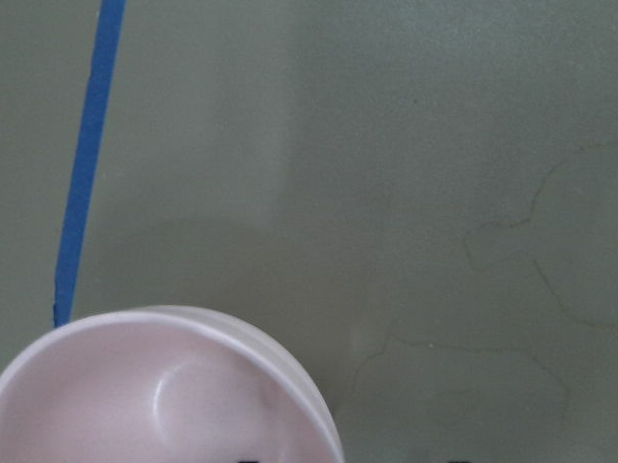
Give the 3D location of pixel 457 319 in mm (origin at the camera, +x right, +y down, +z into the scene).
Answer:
(58, 34, 182)

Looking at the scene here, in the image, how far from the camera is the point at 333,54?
176mm

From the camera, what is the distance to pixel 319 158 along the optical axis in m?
0.181

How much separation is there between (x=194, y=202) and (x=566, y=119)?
0.475ft

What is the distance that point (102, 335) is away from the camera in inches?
6.04

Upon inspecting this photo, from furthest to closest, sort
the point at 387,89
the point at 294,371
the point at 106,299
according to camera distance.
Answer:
1. the point at 106,299
2. the point at 387,89
3. the point at 294,371

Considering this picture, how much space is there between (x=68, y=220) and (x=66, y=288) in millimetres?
29

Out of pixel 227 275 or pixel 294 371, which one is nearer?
pixel 294 371

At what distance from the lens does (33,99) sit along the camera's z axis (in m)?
0.193

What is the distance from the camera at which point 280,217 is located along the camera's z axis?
186 mm

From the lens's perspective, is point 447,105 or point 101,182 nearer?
point 447,105

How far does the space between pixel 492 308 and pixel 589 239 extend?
0.141 feet

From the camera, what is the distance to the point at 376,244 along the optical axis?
18.2cm

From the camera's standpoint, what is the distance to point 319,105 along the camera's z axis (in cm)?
17.9

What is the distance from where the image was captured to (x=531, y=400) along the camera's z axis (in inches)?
7.15

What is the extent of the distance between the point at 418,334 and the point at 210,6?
152 millimetres

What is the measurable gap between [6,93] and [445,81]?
0.178 meters

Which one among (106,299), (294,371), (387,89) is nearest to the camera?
(294,371)

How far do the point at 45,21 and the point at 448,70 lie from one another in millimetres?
161

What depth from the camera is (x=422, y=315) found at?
0.183 metres

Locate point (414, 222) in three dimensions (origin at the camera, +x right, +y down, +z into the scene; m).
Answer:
(0.041, -0.004, 0.180)

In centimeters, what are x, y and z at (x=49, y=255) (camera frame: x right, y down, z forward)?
(-11.1, 1.0, 20.0)

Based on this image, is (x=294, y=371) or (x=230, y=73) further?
(x=230, y=73)
